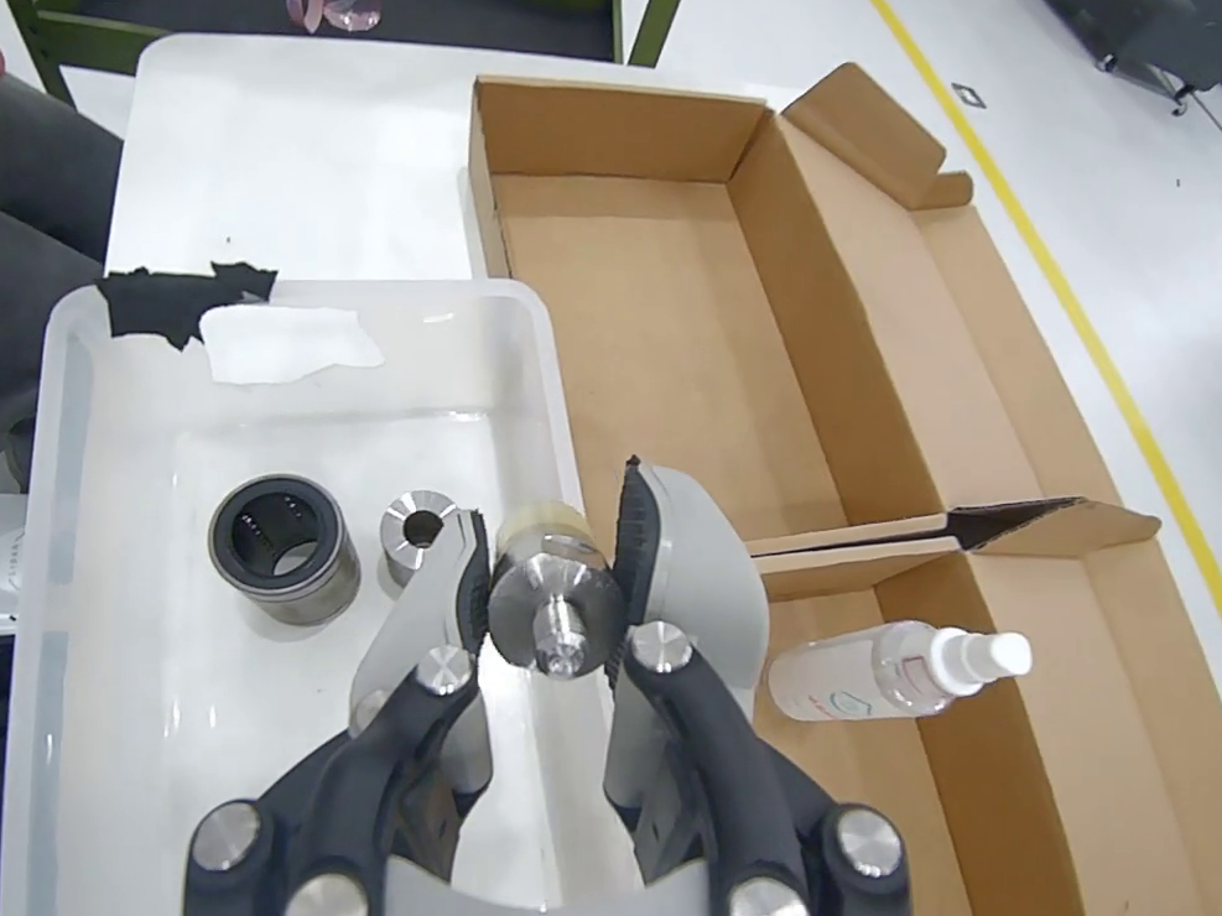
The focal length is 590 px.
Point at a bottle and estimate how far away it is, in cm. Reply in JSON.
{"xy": [890, 670], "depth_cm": 24.0}
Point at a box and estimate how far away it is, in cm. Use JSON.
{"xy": [1040, 878], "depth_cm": 27.2}
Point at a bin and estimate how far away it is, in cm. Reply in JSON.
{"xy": [32, 753], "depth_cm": 17.2}
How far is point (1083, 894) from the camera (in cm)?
25.5
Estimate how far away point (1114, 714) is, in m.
0.35
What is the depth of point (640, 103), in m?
0.39
